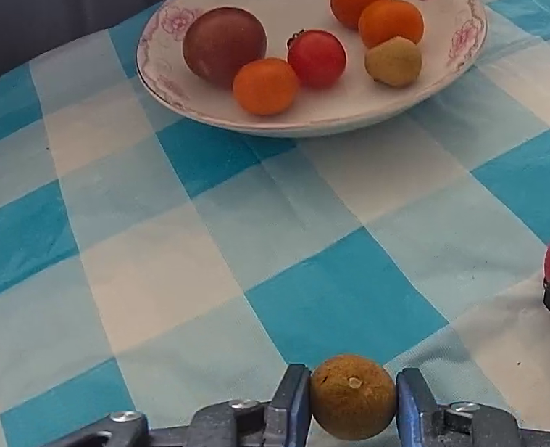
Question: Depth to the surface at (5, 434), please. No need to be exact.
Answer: Approximately 7 in.

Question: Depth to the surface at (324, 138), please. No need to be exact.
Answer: Approximately 10 in.

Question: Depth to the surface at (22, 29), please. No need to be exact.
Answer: Approximately 12 in.

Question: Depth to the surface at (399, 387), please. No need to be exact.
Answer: Approximately 5 in.

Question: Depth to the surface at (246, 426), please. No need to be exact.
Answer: Approximately 4 in.

